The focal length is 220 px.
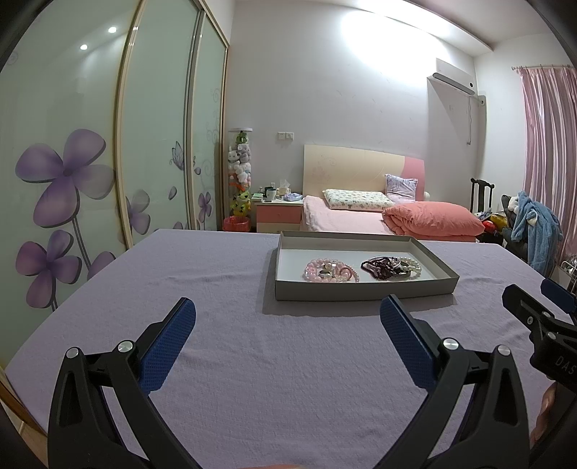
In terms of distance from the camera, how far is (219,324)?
25.7cm

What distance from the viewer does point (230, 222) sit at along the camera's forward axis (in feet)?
6.813

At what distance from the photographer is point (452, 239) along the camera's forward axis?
1210 millimetres

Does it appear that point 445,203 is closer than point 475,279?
No

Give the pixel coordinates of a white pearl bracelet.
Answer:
(411, 267)

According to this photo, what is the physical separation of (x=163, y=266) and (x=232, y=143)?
6.558ft

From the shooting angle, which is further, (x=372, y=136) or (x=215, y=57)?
(x=372, y=136)

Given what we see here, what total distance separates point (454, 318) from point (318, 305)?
8.67 inches

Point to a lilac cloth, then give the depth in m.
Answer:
[252, 361], 0.207 m

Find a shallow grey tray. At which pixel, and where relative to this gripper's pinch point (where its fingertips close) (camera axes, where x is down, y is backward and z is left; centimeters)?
(361, 290), offset (4.7, -17.2, -10.6)

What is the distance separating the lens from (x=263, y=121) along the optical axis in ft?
6.963

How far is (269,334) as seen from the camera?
248mm

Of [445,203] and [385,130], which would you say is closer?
[445,203]

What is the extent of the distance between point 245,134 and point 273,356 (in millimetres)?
2153

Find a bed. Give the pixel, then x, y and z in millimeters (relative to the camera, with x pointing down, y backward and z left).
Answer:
(361, 217), at (-143, -1764, -600)

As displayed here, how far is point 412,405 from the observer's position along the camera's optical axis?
0.465 feet

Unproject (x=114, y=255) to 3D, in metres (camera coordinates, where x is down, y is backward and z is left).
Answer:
(0.086, -0.692, 0.700)

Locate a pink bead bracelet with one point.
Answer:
(330, 271)

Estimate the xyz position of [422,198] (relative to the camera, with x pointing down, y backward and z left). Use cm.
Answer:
(-42.6, -229.1, -159.8)

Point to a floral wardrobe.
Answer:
(90, 162)

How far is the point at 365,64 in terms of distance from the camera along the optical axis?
1.874 metres

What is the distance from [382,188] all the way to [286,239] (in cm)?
214.2

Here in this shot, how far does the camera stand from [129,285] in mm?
306
